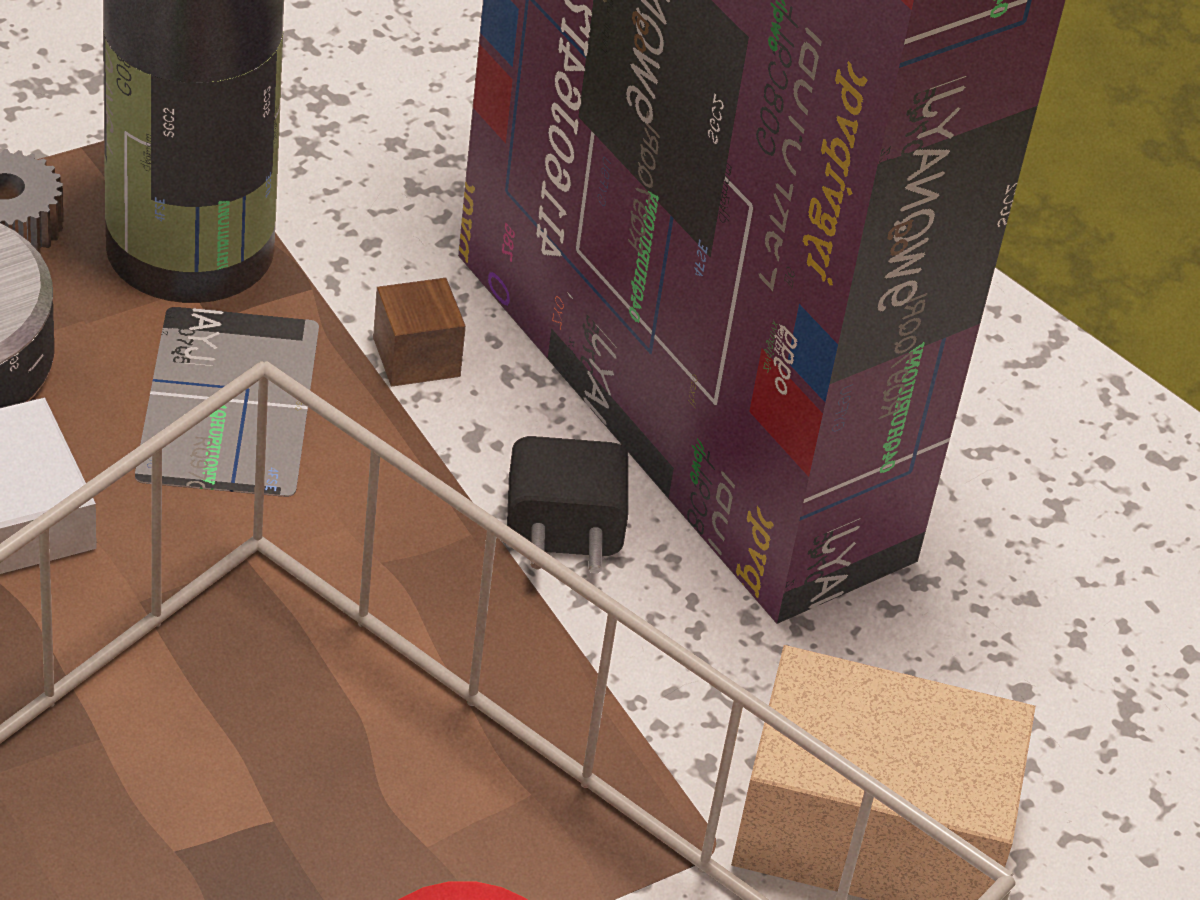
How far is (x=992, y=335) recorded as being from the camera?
1131 millimetres

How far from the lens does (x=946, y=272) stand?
3.076ft

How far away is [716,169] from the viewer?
0.955 metres

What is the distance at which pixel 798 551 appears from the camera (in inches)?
39.27

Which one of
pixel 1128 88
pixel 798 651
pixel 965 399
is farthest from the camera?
pixel 1128 88

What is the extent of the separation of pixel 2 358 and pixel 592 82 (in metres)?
0.215

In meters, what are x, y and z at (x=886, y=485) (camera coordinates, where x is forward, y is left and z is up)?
(1.002, -0.092, -0.011)

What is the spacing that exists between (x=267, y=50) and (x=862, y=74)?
0.820ft

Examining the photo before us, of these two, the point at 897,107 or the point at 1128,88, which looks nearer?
the point at 897,107

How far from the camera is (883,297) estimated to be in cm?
92.7

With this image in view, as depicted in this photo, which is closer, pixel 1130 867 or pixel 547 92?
pixel 1130 867

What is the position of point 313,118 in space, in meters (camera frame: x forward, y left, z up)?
(1.177, 0.109, 0.126)

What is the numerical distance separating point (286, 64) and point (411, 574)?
10.49 inches

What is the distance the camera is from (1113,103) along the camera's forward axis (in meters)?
2.372

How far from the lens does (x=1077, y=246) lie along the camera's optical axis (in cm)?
225.0

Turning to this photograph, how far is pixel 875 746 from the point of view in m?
0.932

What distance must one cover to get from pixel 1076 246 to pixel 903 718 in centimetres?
135.3
